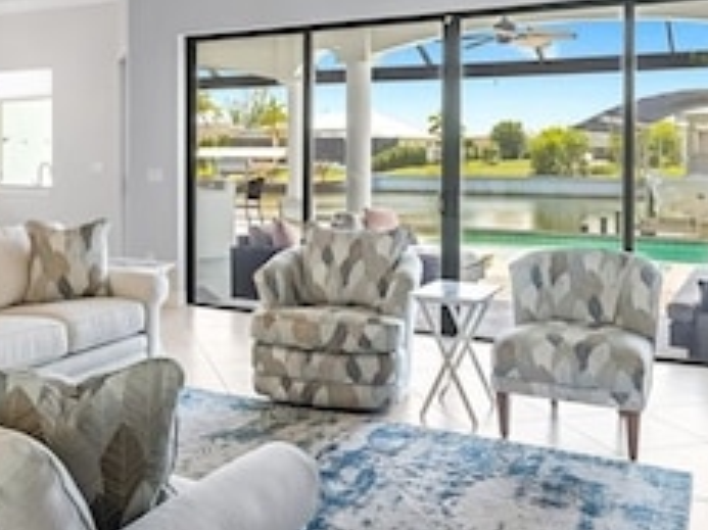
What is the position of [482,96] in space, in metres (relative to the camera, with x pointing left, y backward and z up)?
(-0.88, -6.12, 1.19)

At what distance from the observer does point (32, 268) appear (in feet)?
15.3

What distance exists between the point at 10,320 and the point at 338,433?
162 centimetres

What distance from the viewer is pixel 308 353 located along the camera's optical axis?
14.8 ft

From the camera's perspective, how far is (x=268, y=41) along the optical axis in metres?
6.81

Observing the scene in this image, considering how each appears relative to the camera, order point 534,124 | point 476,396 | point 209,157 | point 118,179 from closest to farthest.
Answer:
point 476,396 → point 534,124 → point 209,157 → point 118,179

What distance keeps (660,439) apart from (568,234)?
2.08 metres

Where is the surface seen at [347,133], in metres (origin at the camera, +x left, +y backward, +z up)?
(0.06, -6.68, 1.03)

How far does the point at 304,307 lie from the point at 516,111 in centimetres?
229

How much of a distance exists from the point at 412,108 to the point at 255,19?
1.44 metres

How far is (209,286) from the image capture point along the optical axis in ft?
24.2

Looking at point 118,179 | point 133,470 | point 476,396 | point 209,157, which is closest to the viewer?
point 133,470

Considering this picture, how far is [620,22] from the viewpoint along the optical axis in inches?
219

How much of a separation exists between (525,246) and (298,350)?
2.28m

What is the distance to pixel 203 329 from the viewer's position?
256 inches

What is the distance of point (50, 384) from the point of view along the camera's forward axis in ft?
5.38

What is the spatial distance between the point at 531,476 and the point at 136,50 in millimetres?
5120

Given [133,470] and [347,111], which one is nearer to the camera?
[133,470]

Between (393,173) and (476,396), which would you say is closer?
(476,396)

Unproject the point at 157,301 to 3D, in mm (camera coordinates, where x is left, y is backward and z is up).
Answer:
(1104, -4869, -191)

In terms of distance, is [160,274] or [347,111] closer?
[160,274]

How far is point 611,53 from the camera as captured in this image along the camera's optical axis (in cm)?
564

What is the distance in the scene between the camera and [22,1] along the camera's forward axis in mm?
9422
